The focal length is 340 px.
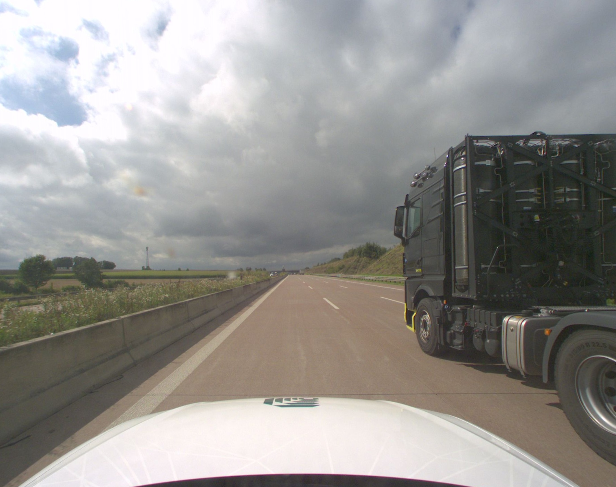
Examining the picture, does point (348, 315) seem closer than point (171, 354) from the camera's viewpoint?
No

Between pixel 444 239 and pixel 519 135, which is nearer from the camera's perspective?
pixel 519 135

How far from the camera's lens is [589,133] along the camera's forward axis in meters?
4.15

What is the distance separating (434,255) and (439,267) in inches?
10.9

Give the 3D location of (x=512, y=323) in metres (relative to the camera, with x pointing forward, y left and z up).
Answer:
(4.17, -2.45, -0.97)

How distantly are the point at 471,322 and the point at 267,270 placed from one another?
41.0 meters

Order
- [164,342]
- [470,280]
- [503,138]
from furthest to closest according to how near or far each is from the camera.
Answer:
1. [164,342]
2. [470,280]
3. [503,138]

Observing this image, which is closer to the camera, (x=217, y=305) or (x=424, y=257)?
(x=424, y=257)

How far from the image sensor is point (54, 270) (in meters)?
61.1

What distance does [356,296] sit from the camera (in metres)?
20.7

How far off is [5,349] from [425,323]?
6177 millimetres

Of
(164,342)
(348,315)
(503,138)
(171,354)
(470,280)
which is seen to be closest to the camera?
(503,138)

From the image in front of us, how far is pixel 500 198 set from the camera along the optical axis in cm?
422

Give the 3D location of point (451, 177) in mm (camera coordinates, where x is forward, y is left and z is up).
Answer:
(5543, -2234, 1006)

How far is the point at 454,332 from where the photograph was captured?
203 inches

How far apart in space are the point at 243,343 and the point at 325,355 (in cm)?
198

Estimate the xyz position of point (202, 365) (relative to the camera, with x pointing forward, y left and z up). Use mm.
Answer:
(5404, 1783, -2031)

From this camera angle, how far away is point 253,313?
1256cm

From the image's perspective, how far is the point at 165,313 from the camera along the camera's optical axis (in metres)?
7.32

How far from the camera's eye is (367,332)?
845 cm

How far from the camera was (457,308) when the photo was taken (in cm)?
520

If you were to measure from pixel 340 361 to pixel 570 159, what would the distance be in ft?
13.5

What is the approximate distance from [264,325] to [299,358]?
3.75 meters
